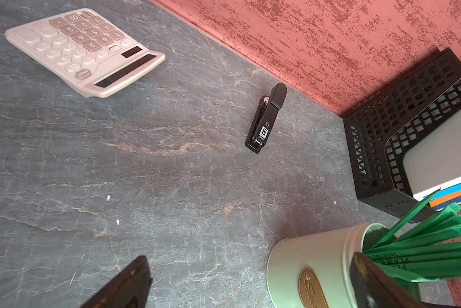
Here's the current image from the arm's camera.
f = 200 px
* **distance from fingertips to the black stapler (cm):** 33.5
